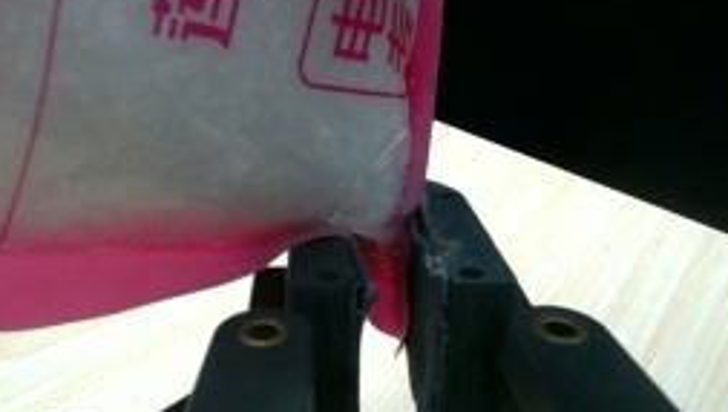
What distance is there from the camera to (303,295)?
0.260 feet

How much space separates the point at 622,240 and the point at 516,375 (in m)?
0.24

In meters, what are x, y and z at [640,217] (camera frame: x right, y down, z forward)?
(0.134, 0.005, 0.313)

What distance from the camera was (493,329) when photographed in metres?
0.08

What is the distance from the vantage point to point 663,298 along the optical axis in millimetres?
259

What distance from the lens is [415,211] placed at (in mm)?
98

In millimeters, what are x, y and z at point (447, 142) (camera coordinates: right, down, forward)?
(46, -36, 356)

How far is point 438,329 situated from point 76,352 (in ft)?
0.49

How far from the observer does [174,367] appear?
7.50 inches

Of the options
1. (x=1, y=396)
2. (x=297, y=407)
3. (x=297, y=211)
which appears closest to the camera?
(x=297, y=407)

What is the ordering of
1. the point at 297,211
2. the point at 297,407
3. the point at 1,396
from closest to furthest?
the point at 297,407
the point at 297,211
the point at 1,396

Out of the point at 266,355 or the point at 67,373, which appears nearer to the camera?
the point at 266,355

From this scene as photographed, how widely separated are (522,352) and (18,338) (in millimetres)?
176

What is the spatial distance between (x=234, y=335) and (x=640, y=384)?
43 mm

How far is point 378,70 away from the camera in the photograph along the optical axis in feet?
0.26

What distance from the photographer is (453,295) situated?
0.255 ft

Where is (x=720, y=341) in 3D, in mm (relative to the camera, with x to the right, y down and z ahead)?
(132, 50, 241)

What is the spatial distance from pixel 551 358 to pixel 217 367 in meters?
0.04

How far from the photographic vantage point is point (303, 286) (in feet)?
0.26

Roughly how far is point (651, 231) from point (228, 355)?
10.95 inches

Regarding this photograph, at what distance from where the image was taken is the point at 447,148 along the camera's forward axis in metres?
0.35

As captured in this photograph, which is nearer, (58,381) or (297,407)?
(297,407)
